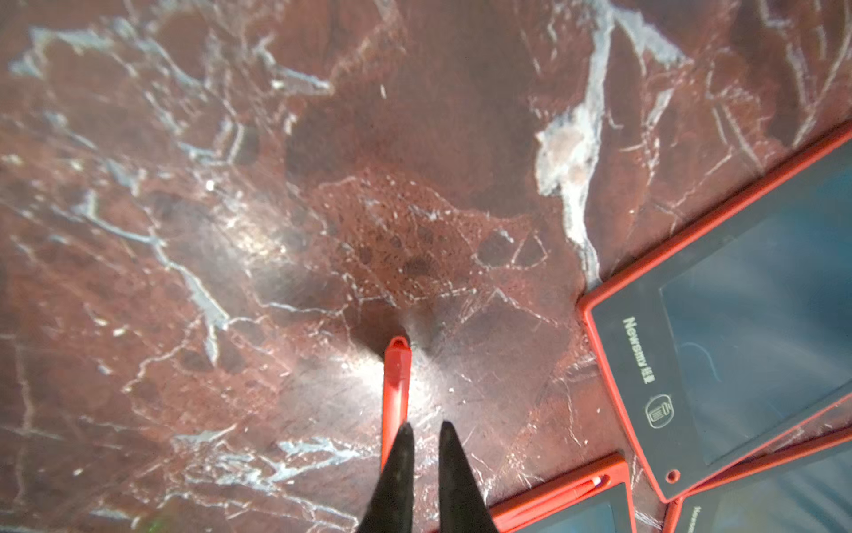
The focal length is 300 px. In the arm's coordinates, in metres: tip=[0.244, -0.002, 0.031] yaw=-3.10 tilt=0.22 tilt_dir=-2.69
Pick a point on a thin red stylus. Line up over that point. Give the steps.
Thin red stylus: at (397, 354)
Going straight down, the gripper lands at: (415, 388)
Error right in the picture ~ -0.006 m
Error up in the picture ~ 0.022 m
Picture right, in the arm's axes = (cos(yaw), sin(yaw)) = (cos(-3.10), sin(-3.10)) = (-0.999, -0.042)
Picture up, in the arm's axes = (-sin(yaw), cos(yaw)) = (0.042, -0.999)
Move = error right * picture right + error up * picture up = -0.006 * (-0.999, -0.042) + 0.022 * (0.042, -0.999) = (0.007, -0.022) m
Target = tip + move = (0.244, -0.002) + (0.007, -0.022) = (0.251, -0.024) m
Distance to move = sqrt(0.007**2 + (-0.022)**2) = 0.023 m
Already lined up (within 0.02 m)? 0.023 >= 0.02, so no
